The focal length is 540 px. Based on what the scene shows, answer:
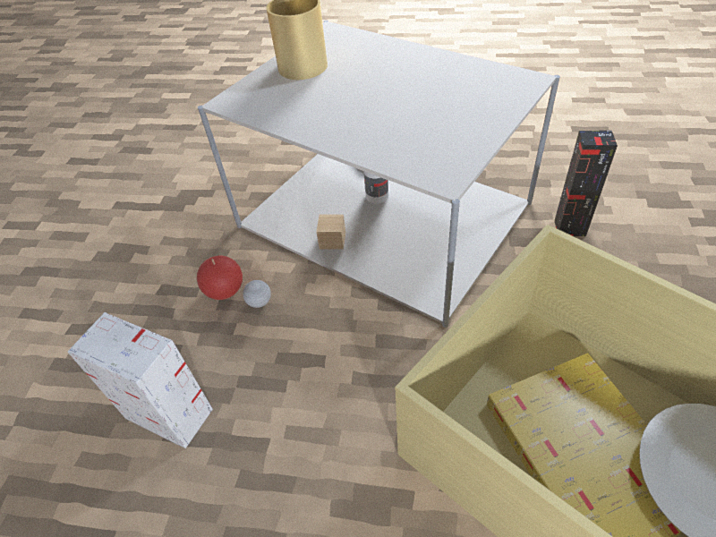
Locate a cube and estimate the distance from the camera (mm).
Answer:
(331, 232), 875 mm

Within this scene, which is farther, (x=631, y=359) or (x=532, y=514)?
(x=631, y=359)

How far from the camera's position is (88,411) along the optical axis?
2.438ft

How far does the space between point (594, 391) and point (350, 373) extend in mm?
318

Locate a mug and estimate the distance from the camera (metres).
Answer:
(297,38), 0.770 metres

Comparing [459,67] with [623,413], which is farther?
[459,67]

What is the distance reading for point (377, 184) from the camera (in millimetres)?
941

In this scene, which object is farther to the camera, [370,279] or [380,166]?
[370,279]

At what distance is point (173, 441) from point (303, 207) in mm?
462

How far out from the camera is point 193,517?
0.639 meters

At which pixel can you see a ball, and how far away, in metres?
(257, 294), 0.812 metres

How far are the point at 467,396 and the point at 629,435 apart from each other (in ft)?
0.636

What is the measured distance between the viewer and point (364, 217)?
3.125 ft

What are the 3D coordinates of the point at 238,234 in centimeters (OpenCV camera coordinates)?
(-21.3, -6.1, 95.6)

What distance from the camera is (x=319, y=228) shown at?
0.882m

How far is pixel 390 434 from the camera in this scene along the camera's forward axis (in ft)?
2.261

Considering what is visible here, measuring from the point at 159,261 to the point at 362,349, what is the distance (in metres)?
0.398

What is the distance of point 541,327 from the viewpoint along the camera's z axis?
77.7 centimetres

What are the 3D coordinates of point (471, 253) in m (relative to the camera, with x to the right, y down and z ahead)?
(0.185, -0.024, 0.876)

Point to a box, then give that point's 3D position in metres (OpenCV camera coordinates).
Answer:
(143, 378), at (-0.231, 0.118, 0.579)

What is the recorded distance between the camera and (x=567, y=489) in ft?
1.970
